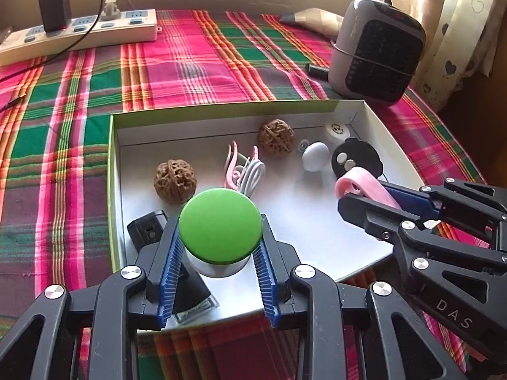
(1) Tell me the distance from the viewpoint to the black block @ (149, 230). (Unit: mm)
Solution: 141 millimetres
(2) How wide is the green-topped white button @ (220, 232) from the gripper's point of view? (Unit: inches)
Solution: 1.3 inches
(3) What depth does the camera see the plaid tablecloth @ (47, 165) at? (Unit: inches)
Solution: 7.2 inches
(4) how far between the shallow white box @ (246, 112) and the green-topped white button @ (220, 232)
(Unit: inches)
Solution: 5.1 inches
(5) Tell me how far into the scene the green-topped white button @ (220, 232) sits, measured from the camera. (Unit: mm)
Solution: 99 millimetres
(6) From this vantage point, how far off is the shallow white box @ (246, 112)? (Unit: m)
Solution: 0.209 metres
